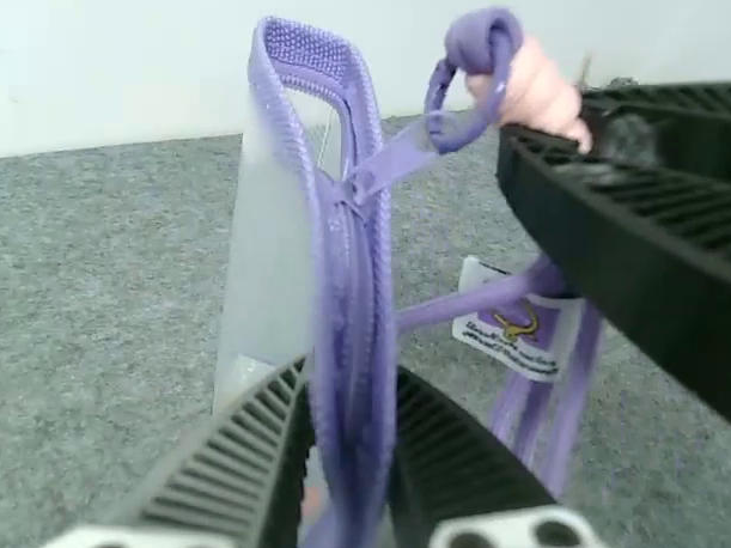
The surface at (41, 341) — depth? I need it in centimetres. Tell me briefly.
Depth: 30.1 centimeters.
What's the additional depth of the surface at (495, 195) compared with the surface at (682, 303)? I need it in centimetres. Tell me briefly.
The surface at (495, 195) sits 40.8 centimeters further back.
What depth would a depth sensor at the camera report for the surface at (662, 41)? I need it in centimetres. Tell me briefly.
About 64.5 centimeters.
Camera distance of the surface at (464, 393)? I need it in centimetres. Tell me briefly.
Looks like 33.7 centimeters.
What depth would a depth sensor at the camera report for the surface at (238, 425)? I need it in centimetres. Tell me briefly.
10.1 centimeters from the camera.
Is it more than 100 centimeters from the camera to the surface at (412, 8)?
No
